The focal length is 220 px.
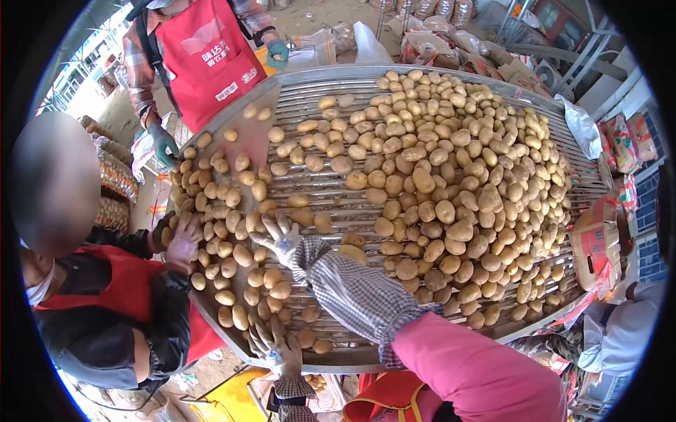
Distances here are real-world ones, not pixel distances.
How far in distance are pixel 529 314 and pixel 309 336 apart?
26.42 inches

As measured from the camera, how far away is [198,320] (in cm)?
49.3

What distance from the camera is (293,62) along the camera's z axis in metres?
0.94

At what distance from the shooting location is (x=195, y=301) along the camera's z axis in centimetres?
47.4

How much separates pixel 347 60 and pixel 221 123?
1.43m

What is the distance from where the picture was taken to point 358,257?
49.9 centimetres

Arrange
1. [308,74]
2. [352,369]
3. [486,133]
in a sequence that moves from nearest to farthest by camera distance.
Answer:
[352,369], [486,133], [308,74]

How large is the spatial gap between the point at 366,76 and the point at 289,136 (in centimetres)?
38.7

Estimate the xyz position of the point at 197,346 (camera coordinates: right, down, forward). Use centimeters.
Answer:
(-46.0, 41.4, 45.9)

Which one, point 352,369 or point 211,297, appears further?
point 211,297

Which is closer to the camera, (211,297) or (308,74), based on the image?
(211,297)

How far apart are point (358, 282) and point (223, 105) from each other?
80.1cm

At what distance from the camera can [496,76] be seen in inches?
52.80

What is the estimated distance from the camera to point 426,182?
47.8 centimetres

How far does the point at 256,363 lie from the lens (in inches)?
16.28

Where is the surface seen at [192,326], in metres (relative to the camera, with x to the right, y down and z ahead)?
(-0.468, 0.346, 0.470)

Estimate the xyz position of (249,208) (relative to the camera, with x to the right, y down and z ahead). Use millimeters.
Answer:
(-287, -19, 606)

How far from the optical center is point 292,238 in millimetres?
495

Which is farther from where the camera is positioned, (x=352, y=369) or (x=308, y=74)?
(x=308, y=74)

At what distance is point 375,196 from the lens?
0.56 meters

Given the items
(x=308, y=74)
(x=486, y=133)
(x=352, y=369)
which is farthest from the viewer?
(x=308, y=74)

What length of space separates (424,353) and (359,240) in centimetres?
36.5

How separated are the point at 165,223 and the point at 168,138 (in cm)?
30.4
